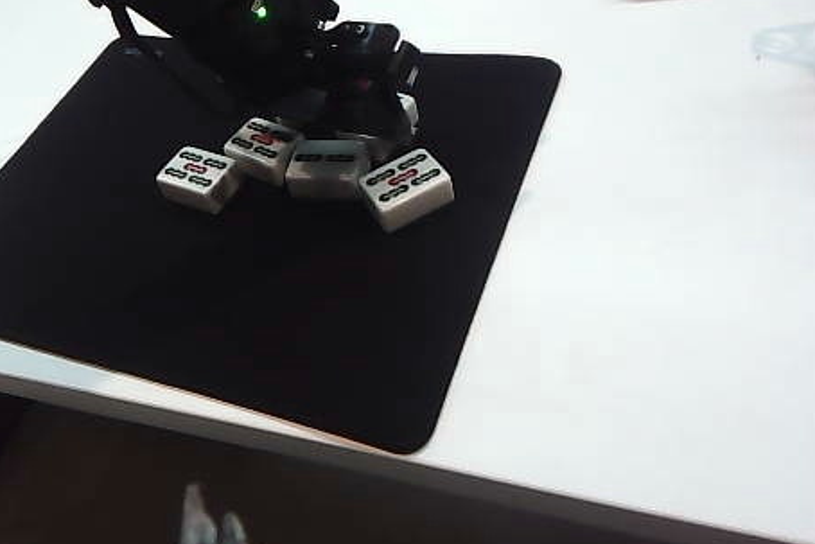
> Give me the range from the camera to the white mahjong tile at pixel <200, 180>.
About 49.9 cm
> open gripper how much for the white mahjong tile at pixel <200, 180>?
About 4.9 cm
